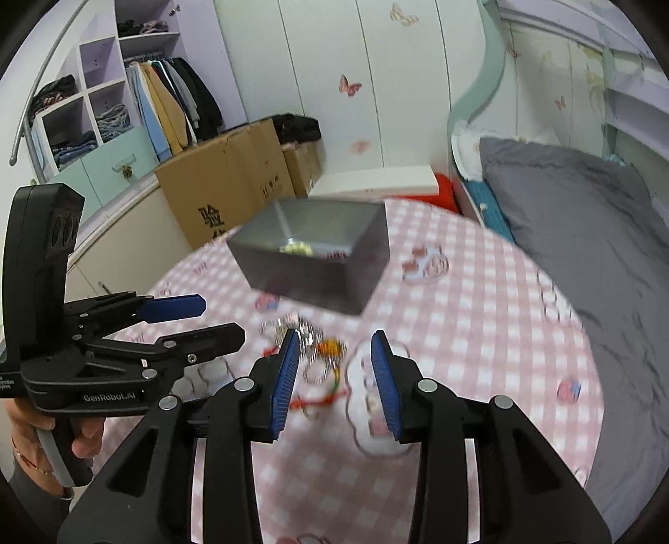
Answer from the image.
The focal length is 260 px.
farther of the surface at (369, 397) and the surface at (297, 262): The surface at (297, 262)
closer one (the surface at (403, 69), the surface at (490, 335)): The surface at (490, 335)
depth of the surface at (390, 322): 21.8 cm
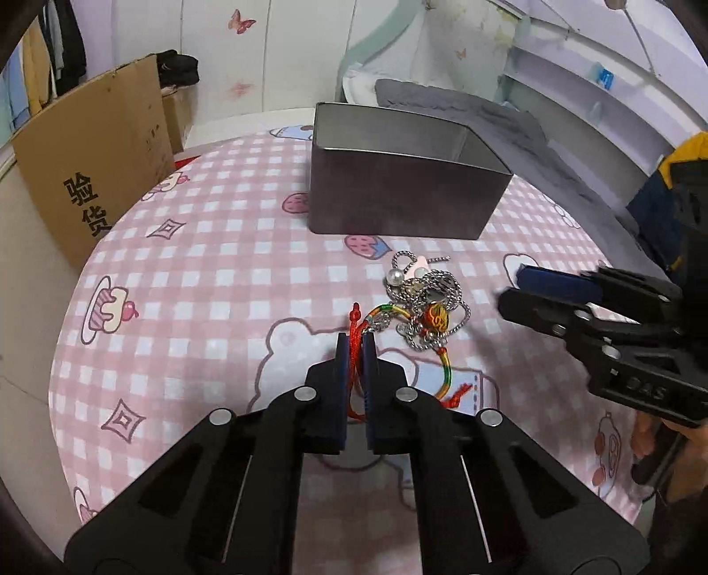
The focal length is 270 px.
farther of the surface at (365, 256) and the surface at (412, 151): The surface at (412, 151)
closer one (the surface at (253, 63), the surface at (538, 197)): The surface at (538, 197)
depth of the surface at (198, 172): 22.5 cm
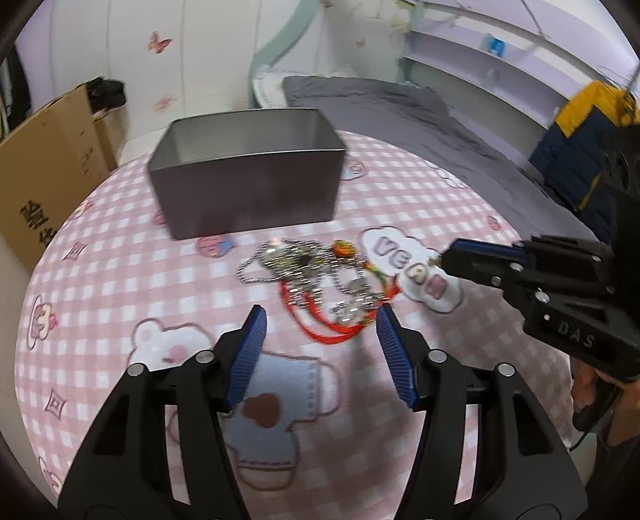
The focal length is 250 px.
farther of the surface at (227, 354) and the surface at (299, 429): The surface at (299, 429)
closer one (the surface at (358, 168), the surface at (471, 131)): The surface at (358, 168)
depth of the surface at (112, 268): 14.6 cm
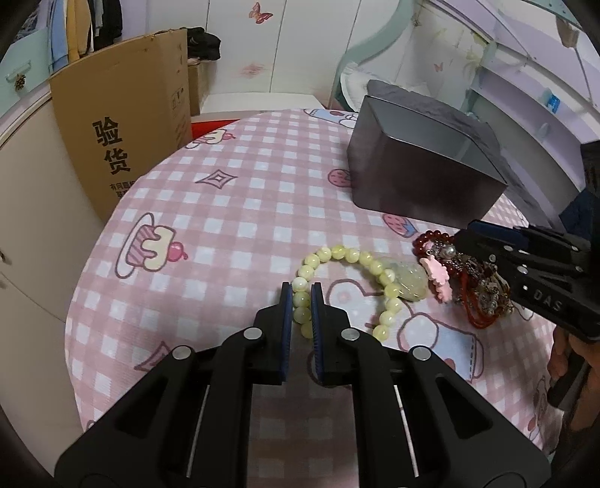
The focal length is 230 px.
farther of the surface at (317, 45) and the surface at (444, 341): The surface at (317, 45)
closer one (the surface at (304, 316), the surface at (264, 216)): The surface at (304, 316)
depth of the surface at (463, 374): 10.5 cm
